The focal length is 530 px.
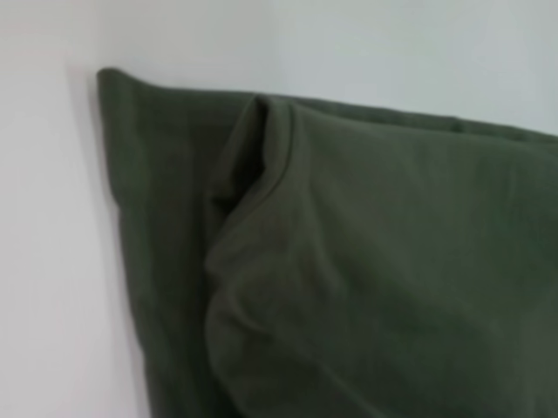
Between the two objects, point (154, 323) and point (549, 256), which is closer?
point (154, 323)

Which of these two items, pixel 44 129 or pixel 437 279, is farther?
pixel 437 279

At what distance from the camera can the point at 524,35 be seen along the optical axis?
0.526m

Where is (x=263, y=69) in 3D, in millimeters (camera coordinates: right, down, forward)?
(-6, -84, 312)

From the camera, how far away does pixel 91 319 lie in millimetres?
220

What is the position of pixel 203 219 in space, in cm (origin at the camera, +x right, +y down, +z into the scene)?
(-3.4, 0.3, 26.2)

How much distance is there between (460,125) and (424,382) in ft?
0.667

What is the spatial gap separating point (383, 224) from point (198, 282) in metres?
0.128

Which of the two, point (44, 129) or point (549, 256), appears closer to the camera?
point (44, 129)

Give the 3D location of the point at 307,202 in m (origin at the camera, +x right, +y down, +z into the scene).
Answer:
(0.019, -0.006, 0.292)

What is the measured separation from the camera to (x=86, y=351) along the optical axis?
215mm

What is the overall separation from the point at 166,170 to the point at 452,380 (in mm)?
209

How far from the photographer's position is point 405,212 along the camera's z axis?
33.9cm

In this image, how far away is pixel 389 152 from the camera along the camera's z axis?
347 mm

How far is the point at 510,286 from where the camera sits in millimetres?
378

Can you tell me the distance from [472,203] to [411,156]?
0.213 ft

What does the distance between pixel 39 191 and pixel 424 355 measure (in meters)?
0.226

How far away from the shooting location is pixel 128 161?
24.7 cm

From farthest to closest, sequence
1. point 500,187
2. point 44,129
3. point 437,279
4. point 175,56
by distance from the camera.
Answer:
1. point 500,187
2. point 437,279
3. point 175,56
4. point 44,129

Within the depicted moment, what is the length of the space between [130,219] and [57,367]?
0.223 ft

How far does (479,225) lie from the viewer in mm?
381

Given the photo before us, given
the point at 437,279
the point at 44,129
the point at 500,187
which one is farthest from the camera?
the point at 500,187

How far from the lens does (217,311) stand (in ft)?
0.820
